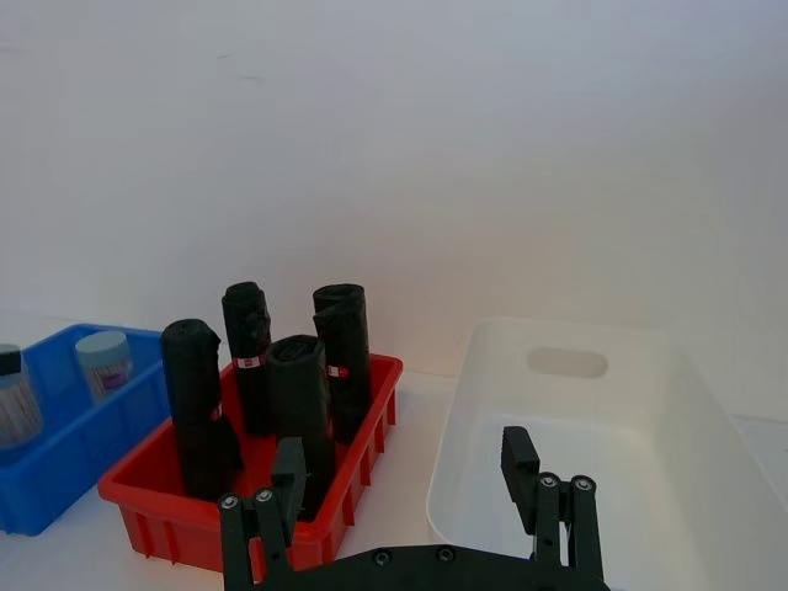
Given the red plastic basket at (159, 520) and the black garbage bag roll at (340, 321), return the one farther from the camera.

The black garbage bag roll.

